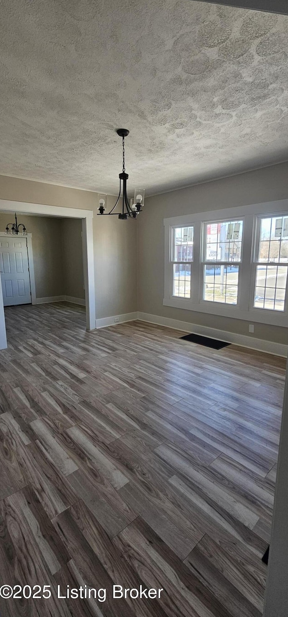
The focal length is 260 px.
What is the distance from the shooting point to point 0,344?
4.27m

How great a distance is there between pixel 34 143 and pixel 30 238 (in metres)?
5.48

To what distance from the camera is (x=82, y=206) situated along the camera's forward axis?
16.2ft

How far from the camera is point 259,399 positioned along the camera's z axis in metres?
2.75

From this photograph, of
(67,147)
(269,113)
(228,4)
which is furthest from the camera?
(67,147)

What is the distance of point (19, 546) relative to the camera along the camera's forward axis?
1.36 m

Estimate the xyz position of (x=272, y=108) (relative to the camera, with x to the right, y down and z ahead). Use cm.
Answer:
(111, -173, 223)

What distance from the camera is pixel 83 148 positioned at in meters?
3.02

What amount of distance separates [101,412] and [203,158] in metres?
3.35

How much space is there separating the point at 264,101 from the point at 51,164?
2708 millimetres

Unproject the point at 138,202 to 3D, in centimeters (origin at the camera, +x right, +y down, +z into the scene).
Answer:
(-6, -118, 290)

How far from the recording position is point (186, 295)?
5.17 meters

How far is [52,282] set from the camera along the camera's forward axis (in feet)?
28.2

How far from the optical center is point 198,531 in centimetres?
143

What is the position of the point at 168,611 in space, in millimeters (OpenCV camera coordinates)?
(104, 1280, 1108)

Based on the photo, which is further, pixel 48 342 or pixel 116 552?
pixel 48 342

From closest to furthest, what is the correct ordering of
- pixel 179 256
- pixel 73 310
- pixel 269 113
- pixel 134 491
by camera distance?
pixel 134 491 < pixel 269 113 < pixel 179 256 < pixel 73 310

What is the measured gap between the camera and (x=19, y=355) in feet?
13.1

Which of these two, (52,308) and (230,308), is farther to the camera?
(52,308)

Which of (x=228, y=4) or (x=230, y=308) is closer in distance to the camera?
(x=228, y=4)

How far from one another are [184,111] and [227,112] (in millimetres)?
392

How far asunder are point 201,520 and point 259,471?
1.98 feet

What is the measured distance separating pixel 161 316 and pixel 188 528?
4396 millimetres
